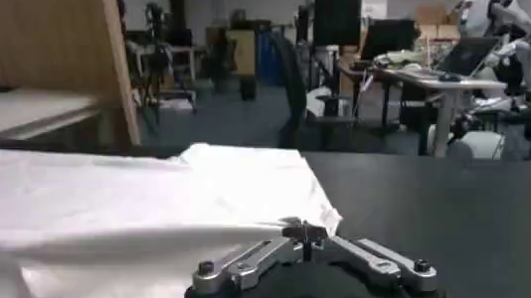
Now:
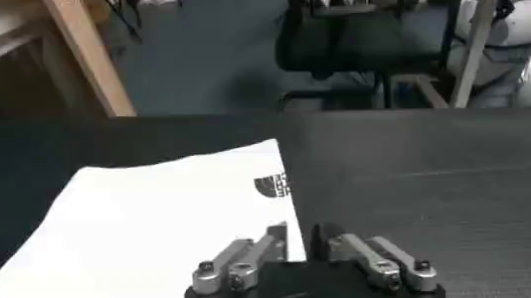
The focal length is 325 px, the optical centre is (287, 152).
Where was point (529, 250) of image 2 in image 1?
[405, 201]
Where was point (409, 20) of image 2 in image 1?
[390, 139]
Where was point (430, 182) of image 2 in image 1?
[362, 178]
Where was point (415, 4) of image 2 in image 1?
[396, 128]
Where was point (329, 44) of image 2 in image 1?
[320, 144]
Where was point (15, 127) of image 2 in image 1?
[118, 146]
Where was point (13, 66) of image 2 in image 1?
[77, 130]
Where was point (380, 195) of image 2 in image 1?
[335, 181]
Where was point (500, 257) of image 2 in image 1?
[390, 202]
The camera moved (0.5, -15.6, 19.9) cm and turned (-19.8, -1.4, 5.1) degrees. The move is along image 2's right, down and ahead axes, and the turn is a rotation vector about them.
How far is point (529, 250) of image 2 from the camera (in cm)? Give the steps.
Match in image 1: (405, 201)
Lens distortion: small
Without the rotation = (405, 201) rotated by (19.8, 1.4, -5.1) degrees = (415, 76)
Disparity in y = 76 - 250 = -174 px
Pixels from centre = 76 - 152 = -76 px
Depth = (focal length · move down - pixels from centre · move ahead) / disparity = (325 · (-15.6) - (-76) · 19.9) / (-174) = (-5070 - (-1512.4)) / (-174) = -3557.6 / (-174) = 20.4 cm
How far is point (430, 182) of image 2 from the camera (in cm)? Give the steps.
Match in image 1: (362, 178)
Lens distortion: small
Without the rotation = (362, 178) rotated by (19.8, 1.4, -5.1) degrees = (370, 56)
Disparity in y = 56 - 182 = -126 px
Pixels from centre = 56 - 152 = -96 px
Depth = (focal length · move down - pixels from centre · move ahead) / disparity = (325 · (-15.6) - (-96) · 19.9) / (-126) = (-5070 - (-1910.4)) / (-126) = -3159.6 / (-126) = 25.1 cm
